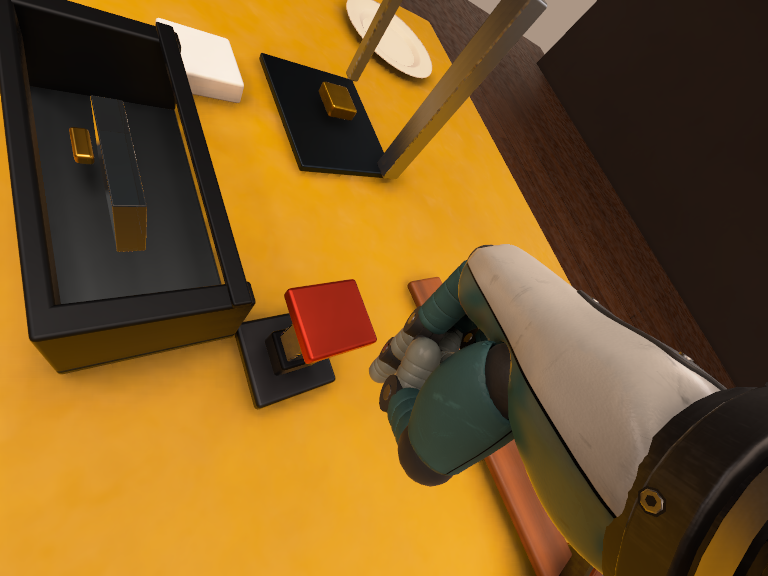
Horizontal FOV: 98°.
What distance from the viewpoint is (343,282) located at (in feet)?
0.856

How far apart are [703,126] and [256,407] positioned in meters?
5.096

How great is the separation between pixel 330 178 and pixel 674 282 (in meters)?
4.868

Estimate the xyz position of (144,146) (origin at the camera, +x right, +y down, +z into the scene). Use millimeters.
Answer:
(-237, -140, 334)

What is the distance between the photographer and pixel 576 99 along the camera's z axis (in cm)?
441.6

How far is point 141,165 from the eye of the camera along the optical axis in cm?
32.4

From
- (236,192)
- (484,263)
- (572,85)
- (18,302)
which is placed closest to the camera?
(484,263)

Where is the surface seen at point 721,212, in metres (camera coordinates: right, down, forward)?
(3.541, -0.792, 3.540)

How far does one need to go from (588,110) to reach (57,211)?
5.451 m

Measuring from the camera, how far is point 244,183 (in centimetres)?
39.1

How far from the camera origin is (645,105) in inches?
153.20

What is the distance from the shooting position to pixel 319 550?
11.14 inches

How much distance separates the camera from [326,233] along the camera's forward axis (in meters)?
0.427

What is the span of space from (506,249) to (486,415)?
64 millimetres

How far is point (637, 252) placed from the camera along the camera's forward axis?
368.9 cm

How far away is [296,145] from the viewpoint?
445 millimetres

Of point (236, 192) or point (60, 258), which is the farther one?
point (236, 192)

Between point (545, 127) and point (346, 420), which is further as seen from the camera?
point (545, 127)

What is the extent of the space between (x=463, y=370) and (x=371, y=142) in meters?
0.510

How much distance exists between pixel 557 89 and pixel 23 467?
5.789 metres

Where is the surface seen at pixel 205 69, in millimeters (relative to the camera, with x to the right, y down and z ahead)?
(-206, -252, 390)

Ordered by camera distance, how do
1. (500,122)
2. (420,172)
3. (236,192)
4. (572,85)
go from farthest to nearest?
(572,85), (500,122), (420,172), (236,192)

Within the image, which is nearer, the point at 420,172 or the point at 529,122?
the point at 420,172
